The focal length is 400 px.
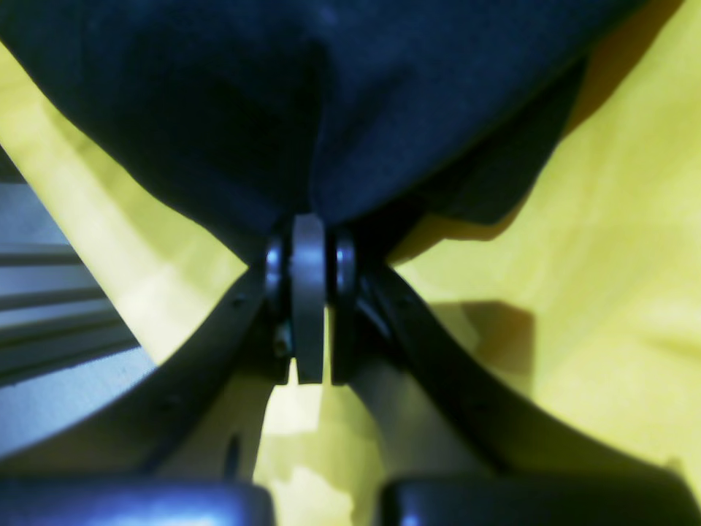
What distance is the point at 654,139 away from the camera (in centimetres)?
13.7

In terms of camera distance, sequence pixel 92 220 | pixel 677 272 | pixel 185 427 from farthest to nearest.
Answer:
pixel 92 220 > pixel 677 272 > pixel 185 427

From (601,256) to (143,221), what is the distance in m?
0.188

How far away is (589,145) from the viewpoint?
5.58 inches

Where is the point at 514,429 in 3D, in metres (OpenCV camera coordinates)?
(0.022, 0.022, 0.055)

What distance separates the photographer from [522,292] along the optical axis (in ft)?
0.484

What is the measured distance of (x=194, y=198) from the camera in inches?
5.38

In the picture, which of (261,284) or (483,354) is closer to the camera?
(261,284)

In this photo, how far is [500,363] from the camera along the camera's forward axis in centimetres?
14.9

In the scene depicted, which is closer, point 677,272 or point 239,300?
point 239,300

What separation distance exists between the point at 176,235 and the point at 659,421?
0.648 ft

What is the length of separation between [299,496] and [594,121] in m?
0.182

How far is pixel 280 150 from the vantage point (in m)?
0.138

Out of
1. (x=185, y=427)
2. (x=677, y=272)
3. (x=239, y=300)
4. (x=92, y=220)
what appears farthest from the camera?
(x=92, y=220)

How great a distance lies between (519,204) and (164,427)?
135 millimetres

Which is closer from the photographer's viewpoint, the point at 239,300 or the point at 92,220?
the point at 239,300

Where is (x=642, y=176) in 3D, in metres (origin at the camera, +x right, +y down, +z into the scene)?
(0.095, -0.028, 0.139)

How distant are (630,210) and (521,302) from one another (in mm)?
45

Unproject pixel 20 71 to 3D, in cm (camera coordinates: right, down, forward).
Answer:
(-17.3, -10.1, 19.5)

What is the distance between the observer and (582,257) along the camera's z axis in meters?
0.143

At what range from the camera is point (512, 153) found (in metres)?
0.127

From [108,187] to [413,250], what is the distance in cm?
14.9

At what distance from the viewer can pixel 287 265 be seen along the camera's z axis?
9.3 cm
